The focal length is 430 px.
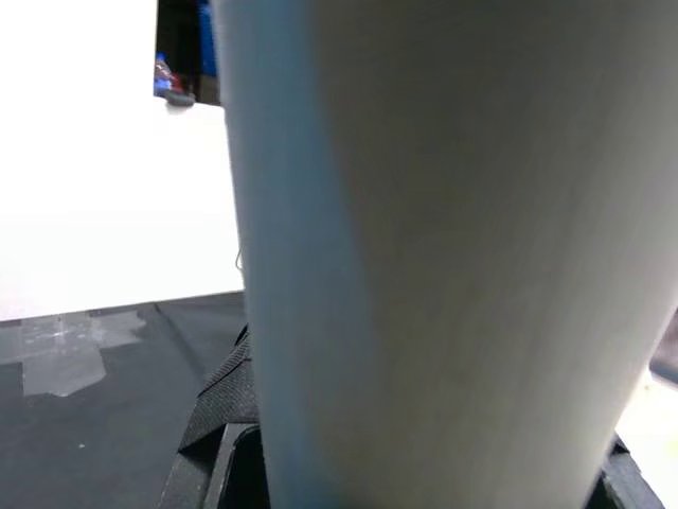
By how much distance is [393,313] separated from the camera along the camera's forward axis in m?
0.045

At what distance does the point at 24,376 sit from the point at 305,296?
0.403 meters

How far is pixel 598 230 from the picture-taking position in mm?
41

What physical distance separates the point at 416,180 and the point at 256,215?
0.062 feet

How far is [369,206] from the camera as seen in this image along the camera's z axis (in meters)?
0.041

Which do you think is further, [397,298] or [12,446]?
[12,446]

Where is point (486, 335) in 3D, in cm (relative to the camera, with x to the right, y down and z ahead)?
(1.5, 0.9, 4.5)

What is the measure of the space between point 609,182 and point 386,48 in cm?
2.4

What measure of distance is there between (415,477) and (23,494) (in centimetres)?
31.2

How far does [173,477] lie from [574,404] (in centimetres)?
5.5

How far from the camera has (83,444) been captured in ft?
0.963

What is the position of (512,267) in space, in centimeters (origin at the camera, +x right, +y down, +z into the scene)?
(1.7, 0.2, 4.2)

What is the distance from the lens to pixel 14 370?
1.141 ft

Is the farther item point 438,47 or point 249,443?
point 249,443

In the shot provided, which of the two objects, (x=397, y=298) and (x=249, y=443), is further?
(x=249, y=443)

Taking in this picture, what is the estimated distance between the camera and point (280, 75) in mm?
40

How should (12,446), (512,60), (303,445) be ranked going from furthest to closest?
1. (12,446)
2. (303,445)
3. (512,60)

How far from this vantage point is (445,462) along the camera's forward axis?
0.173 ft

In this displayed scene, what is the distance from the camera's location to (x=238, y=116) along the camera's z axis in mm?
46

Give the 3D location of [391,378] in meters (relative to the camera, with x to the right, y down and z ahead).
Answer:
(0.006, 0.015, 0.048)

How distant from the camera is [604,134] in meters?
0.037

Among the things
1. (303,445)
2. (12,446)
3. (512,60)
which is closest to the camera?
(512,60)
